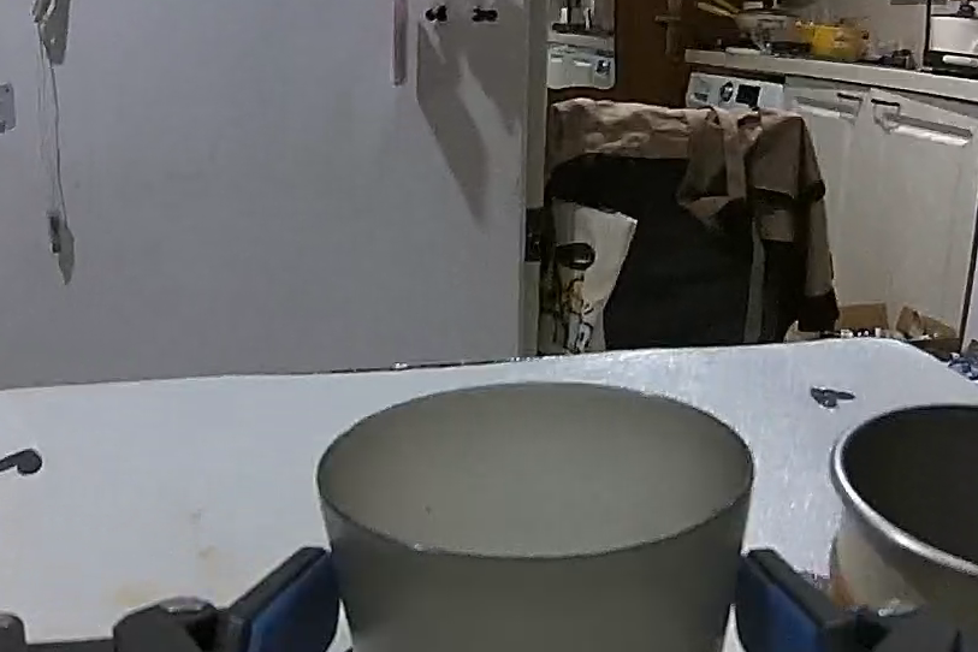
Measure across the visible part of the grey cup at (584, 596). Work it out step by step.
Physical size ≈ 5.6 cm
Endpoints: (342, 596), (734, 596)
Apparent size = 734 - 342 = 392 px
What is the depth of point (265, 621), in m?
0.11
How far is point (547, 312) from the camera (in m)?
1.24
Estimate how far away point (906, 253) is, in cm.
201.2
